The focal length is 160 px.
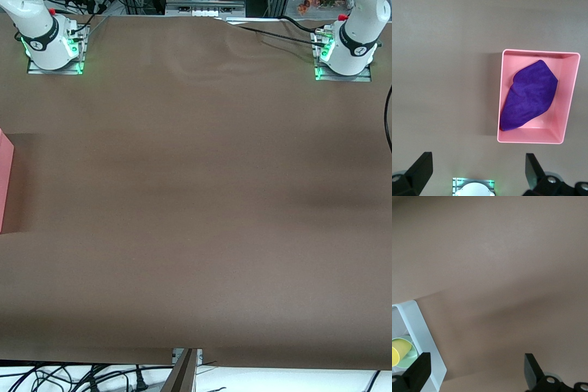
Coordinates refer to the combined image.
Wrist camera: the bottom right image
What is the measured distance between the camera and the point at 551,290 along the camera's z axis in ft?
1.644

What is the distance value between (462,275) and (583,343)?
45.9 cm

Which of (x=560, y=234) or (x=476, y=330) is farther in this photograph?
(x=476, y=330)

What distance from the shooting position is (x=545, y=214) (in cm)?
45.8

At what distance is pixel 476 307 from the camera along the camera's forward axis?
540 millimetres

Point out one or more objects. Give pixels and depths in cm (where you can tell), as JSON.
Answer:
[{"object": "mint-green bowl", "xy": [408, 353], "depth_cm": 59.8}, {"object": "clear bin", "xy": [424, 334]}]

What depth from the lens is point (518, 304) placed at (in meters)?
0.522

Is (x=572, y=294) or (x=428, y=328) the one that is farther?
(x=428, y=328)

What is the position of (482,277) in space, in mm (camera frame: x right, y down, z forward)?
(-25, -54, 516)

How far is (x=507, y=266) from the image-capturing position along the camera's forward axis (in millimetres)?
500

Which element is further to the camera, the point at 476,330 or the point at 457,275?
the point at 476,330

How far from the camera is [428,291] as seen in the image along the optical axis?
54.6 cm

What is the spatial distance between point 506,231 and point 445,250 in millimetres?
202

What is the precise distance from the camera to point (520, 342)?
0.549 metres

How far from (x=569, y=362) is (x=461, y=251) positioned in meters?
0.526

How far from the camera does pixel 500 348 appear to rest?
56.3cm

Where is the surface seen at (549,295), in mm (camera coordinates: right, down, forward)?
(188, 3, 505)

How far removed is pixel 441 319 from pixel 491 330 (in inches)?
7.14
